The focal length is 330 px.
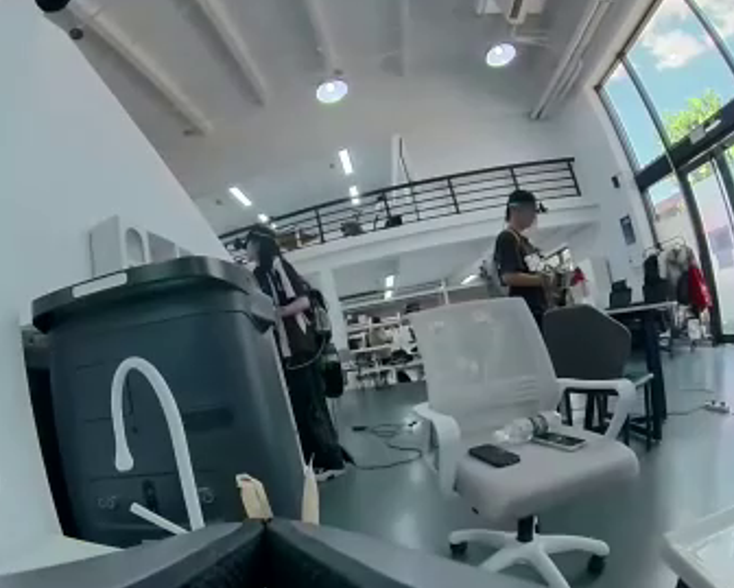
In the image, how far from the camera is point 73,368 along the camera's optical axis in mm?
513

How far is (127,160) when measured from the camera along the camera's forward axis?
207.4 centimetres

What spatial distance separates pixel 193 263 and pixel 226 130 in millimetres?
5892

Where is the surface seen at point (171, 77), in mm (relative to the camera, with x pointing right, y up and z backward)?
(-2729, 3531, -4217)

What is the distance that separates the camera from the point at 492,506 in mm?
670

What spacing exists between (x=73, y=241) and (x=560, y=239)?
6722 millimetres

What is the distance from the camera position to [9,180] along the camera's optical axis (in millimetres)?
988

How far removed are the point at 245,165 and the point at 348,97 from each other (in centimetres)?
208.5

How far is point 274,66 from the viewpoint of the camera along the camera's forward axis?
4784mm

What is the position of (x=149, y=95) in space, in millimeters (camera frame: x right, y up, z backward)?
(-3080, 3284, -4146)

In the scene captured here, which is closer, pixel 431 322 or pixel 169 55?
pixel 431 322

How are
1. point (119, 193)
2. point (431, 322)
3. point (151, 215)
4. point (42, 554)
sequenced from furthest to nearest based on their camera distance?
point (151, 215), point (119, 193), point (431, 322), point (42, 554)

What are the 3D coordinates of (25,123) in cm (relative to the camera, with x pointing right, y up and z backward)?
(-171.5, 106.1, -112.2)

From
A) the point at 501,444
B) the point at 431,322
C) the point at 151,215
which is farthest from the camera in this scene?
the point at 151,215

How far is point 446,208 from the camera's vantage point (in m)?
5.70

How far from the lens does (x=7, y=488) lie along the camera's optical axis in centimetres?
31.0

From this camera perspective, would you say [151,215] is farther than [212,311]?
Yes

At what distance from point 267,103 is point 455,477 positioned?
236.57 inches

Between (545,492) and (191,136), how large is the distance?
21.452ft

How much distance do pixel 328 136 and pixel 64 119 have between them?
4608mm

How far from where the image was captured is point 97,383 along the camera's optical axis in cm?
51.2

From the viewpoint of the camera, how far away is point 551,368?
110.3cm

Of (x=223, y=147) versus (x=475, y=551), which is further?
(x=223, y=147)
